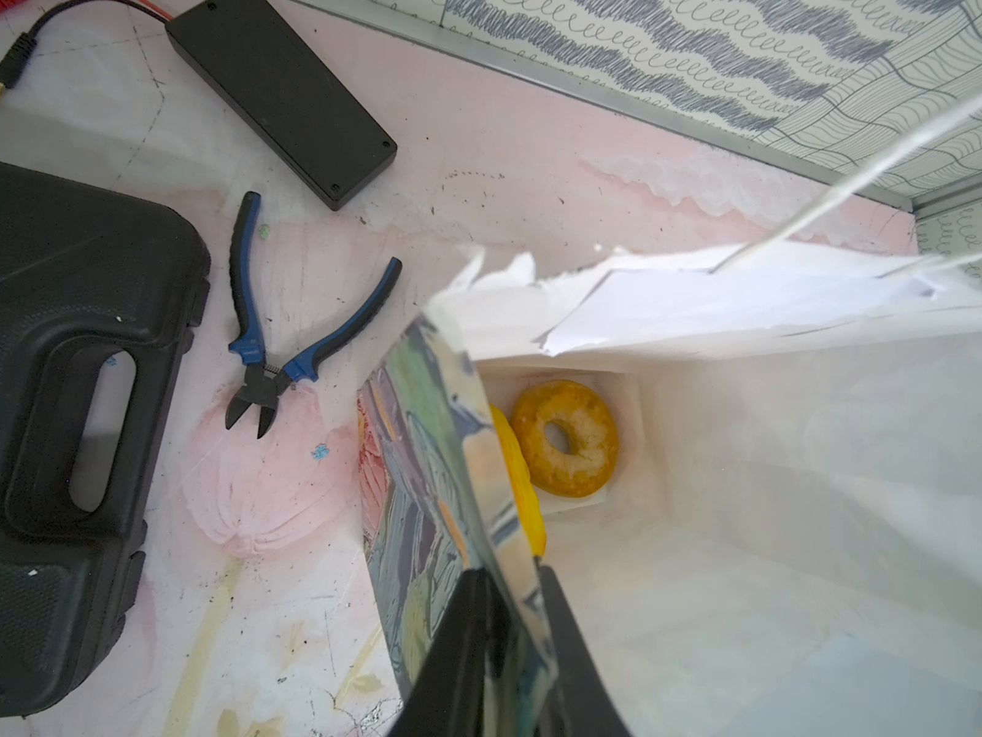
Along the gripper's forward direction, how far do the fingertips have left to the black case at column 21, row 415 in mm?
98 millimeters.
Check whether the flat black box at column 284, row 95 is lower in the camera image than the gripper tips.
No.
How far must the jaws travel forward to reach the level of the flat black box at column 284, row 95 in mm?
273 millimeters.
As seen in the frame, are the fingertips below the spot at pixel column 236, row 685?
No.
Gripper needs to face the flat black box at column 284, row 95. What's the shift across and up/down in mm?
155 millimeters to the left, then 112 millimeters up.
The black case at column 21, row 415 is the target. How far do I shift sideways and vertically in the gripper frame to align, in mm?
225 millimeters to the left, then 20 millimeters down.
